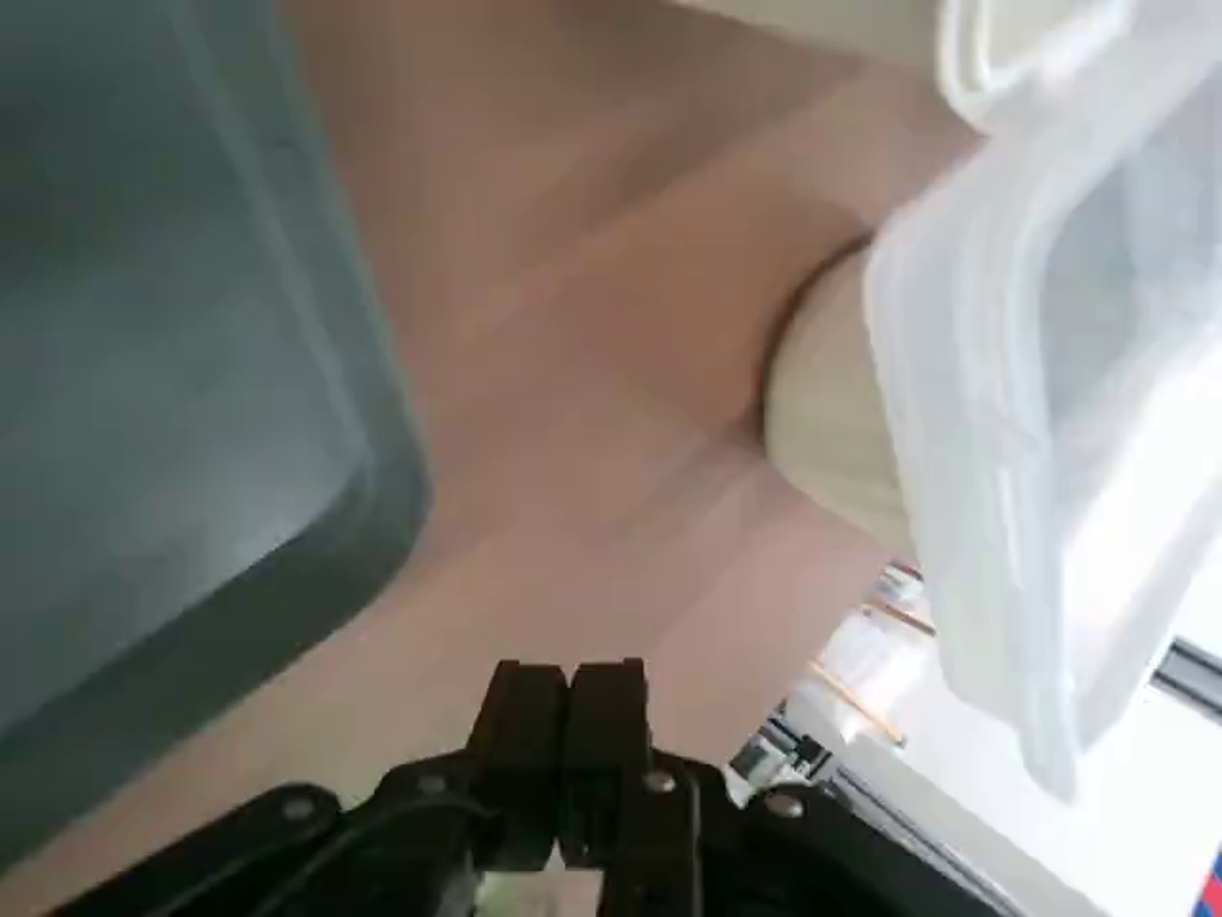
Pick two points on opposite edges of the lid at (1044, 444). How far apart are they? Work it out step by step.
Actual size ≈ 13.2 cm
Edge pixels: (1044, 113), (1044, 784)
Size in pixels = 784 - 113 = 671 px
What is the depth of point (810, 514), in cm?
48.2
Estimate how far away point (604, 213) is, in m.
0.214
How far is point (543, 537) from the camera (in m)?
0.270
